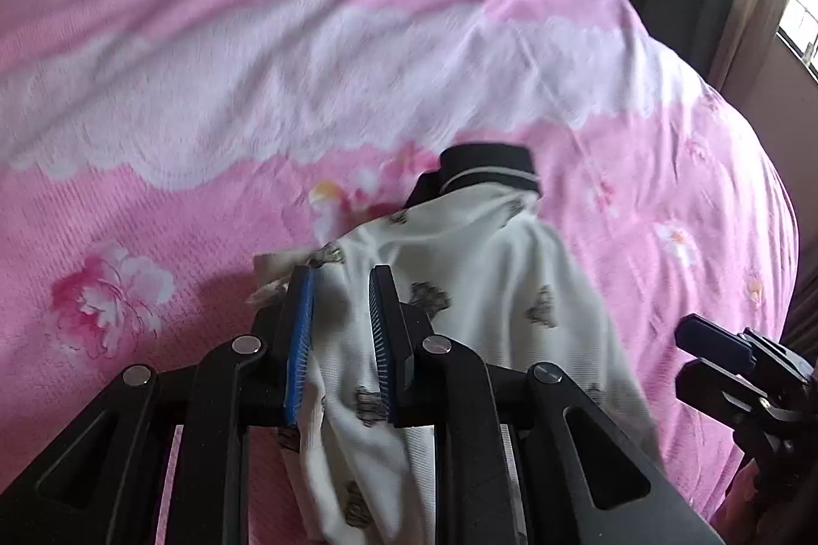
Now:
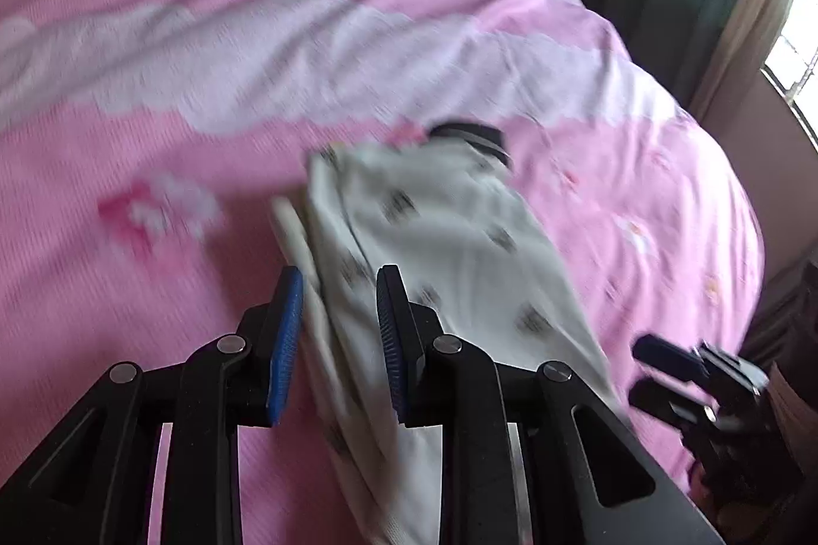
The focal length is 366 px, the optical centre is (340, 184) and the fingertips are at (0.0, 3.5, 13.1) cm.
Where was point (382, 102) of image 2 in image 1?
[377, 121]
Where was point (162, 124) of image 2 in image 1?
[112, 183]
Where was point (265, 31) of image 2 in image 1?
[227, 53]
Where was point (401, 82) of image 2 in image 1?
[400, 93]
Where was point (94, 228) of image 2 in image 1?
[47, 319]
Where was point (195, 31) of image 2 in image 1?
[144, 64]
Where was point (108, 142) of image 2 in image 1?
[55, 213]
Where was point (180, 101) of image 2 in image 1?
[131, 153]
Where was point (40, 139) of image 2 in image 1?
out of view
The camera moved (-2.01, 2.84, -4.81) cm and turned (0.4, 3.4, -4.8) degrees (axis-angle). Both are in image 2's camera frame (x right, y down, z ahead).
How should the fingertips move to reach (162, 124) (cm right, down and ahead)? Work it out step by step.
Same point in image 1: (112, 183)
Lens distortion: too large to triangulate
Depth ≈ 21.3 cm
Right of the camera ≈ -11.4 cm
Down from the camera ≈ -3.9 cm
From the fingertips = (right, down, depth) − fingertips = (-11.4, -3.9, 21.3) − (0.0, 3.5, 13.1) = (-11.4, -7.4, 8.2) cm
If I closed now, would that point be between the fingertips? no
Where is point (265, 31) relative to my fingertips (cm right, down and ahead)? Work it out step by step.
Same point in image 1: (227, 53)
Lens distortion: small
With the camera's turn undone = (227, 53) rotated by (-0.4, -3.4, 4.8) degrees = (215, 43)
Parallax in x = 215 − 265 = -50 px
Pixels from centre = 215 − 340 = -125 px
Depth = (focal length × move right − pixels from centre × move ahead) ÷ parallax = (366 × (-2.01) − (-125) × (-4.81)) ÷ (-50) = (-735.66 − 601.25) ÷ (-50) = -1336.91 ÷ (-50) = 26.7 cm
Right of the camera ≈ -5.9 cm
Down from the camera ≈ -12.1 cm
From the fingertips = (right, down, depth) − fingertips = (-5.9, -12.1, 26.7) − (0.0, 3.5, 13.1) = (-5.9, -15.6, 13.6) cm
If I closed now, would that point be between the fingertips? no
